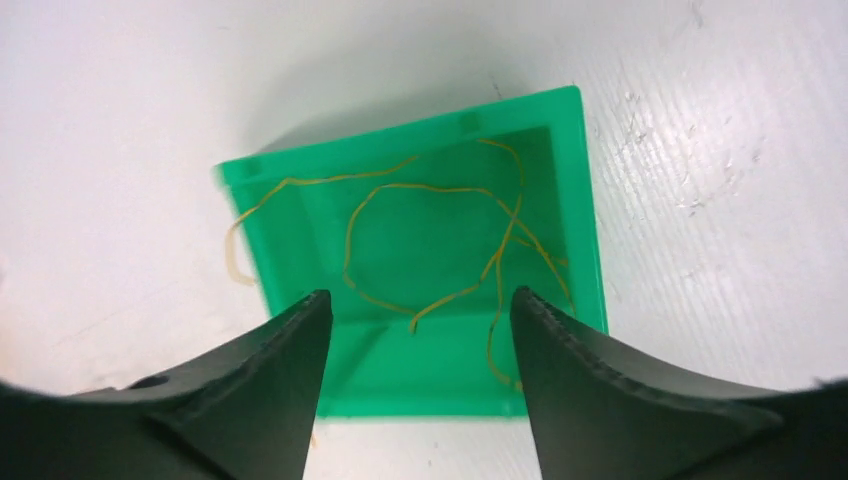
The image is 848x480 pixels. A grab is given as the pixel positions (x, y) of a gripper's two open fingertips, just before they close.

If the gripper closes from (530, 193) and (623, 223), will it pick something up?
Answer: Yes

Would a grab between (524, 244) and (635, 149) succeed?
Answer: No

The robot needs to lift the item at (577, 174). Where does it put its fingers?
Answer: [[439, 199], [483, 49]]

